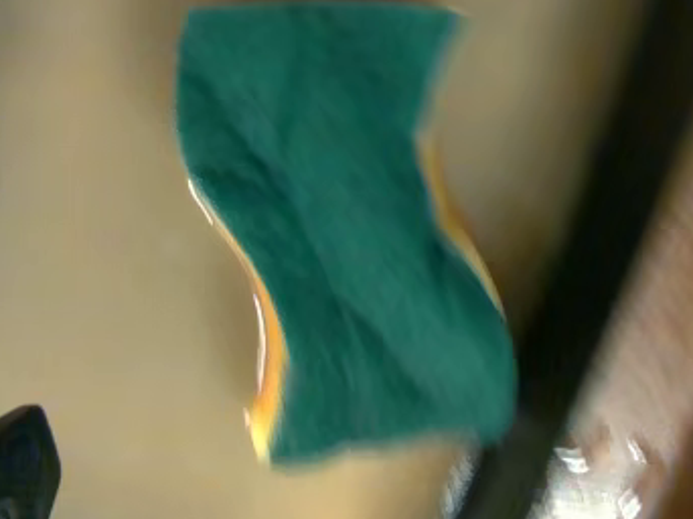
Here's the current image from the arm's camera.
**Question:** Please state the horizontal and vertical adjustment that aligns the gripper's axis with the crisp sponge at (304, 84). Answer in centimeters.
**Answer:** left: 1.8 cm, up: 2.9 cm

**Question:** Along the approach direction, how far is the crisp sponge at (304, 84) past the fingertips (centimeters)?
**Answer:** 8.3 cm

